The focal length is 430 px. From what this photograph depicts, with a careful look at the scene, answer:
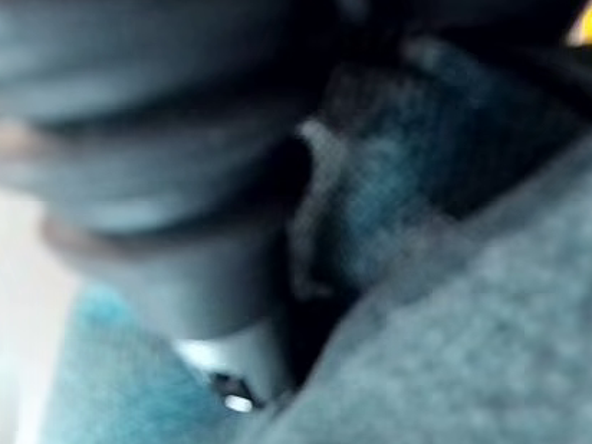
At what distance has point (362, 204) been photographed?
8.9 cm

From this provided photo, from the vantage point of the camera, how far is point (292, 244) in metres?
0.089

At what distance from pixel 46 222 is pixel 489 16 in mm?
84

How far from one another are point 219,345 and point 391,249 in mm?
38

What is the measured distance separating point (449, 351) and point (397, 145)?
0.042 meters

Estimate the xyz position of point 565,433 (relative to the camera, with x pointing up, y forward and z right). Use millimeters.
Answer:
(-28, 52, 36)

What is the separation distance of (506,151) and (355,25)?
3.5 centimetres

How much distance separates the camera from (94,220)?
0.069 meters

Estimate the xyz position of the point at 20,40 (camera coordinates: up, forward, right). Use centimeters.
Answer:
(2.0, 5.4, -3.0)

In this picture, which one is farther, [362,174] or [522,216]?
[362,174]

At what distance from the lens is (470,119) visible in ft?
0.271

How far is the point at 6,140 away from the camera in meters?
0.067

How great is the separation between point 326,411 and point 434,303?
26 mm

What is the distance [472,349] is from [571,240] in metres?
0.021

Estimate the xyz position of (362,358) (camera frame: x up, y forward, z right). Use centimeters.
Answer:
(-2.4, 7.2, 1.2)

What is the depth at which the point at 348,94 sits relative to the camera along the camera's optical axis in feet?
0.287

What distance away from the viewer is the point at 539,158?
7.9 cm

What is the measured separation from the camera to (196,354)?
0.080 m

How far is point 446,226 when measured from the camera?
7.7cm

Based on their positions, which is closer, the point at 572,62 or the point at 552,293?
the point at 552,293

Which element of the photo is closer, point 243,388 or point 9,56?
point 9,56
